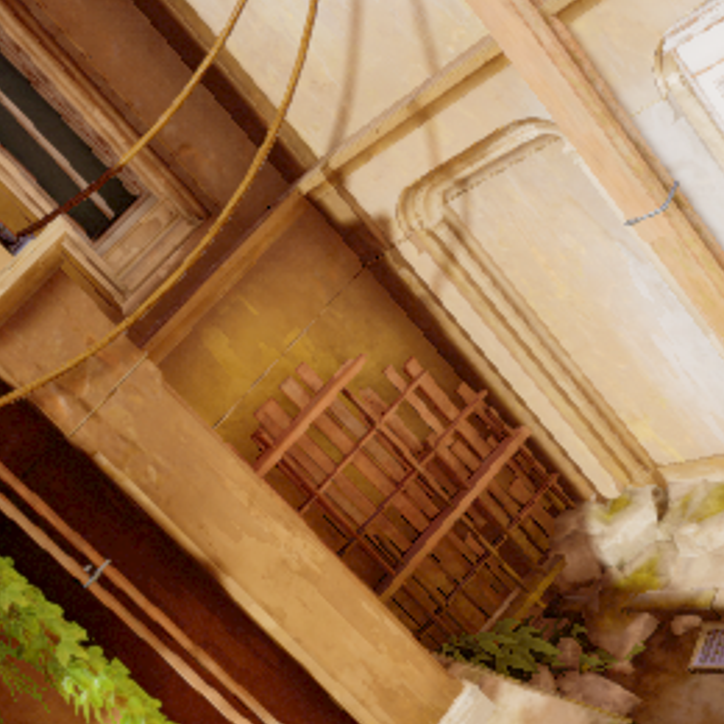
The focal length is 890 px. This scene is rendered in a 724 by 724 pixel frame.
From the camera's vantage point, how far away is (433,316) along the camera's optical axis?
813 centimetres

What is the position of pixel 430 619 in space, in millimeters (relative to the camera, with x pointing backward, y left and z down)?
(-8201, -578, 2376)

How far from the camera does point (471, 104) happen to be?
6780mm

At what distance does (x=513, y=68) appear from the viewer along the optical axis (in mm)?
6484

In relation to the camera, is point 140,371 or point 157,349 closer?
point 140,371

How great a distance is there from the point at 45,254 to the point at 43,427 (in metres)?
1.08

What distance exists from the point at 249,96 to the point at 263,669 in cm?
461

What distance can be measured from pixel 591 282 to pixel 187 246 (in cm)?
332

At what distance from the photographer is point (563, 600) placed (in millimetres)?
8746

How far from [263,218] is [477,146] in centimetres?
177

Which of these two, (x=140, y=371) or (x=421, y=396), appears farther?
(x=421, y=396)

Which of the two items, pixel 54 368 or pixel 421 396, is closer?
pixel 54 368

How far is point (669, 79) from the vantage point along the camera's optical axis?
6.26 metres

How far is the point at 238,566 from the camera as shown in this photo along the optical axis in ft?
17.9

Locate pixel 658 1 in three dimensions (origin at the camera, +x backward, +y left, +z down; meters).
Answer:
(-5.87, -1.64, -2.06)

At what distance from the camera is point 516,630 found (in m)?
8.49

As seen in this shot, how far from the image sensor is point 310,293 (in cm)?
782

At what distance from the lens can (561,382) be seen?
839 cm

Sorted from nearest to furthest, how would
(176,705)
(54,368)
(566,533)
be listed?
(54,368) → (176,705) → (566,533)

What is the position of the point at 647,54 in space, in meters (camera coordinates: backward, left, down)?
(-6.10, -1.65, -1.83)

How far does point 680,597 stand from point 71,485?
5.27 m

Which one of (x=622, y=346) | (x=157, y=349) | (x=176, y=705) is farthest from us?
(x=622, y=346)

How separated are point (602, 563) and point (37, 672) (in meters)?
5.56
